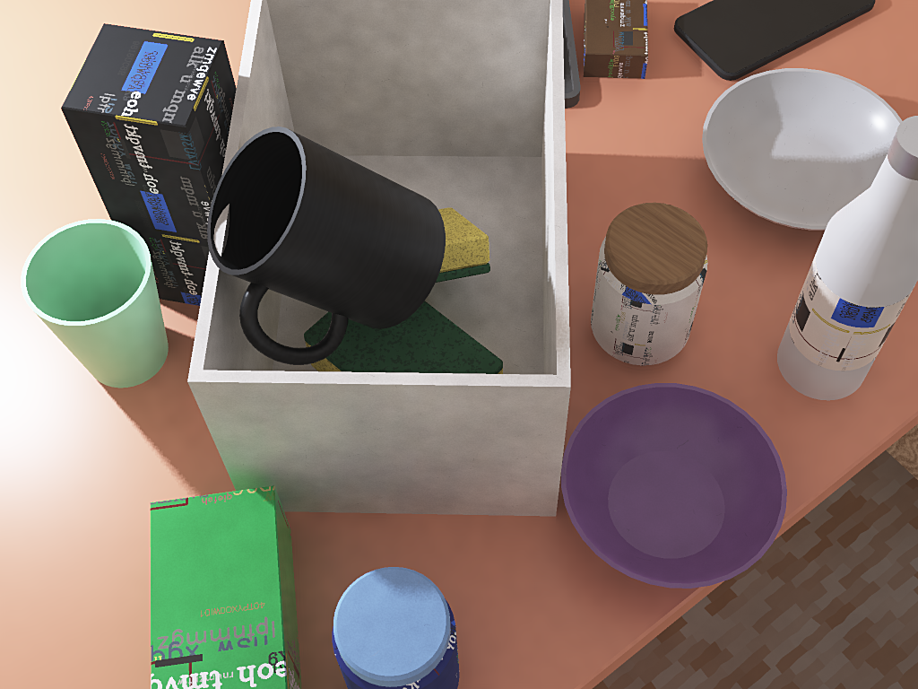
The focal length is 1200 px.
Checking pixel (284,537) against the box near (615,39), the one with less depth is pixel (284,537).
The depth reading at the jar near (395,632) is 62.4 cm.
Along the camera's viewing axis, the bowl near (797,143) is 91.5 cm out.
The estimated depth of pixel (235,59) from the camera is 98.0 cm.
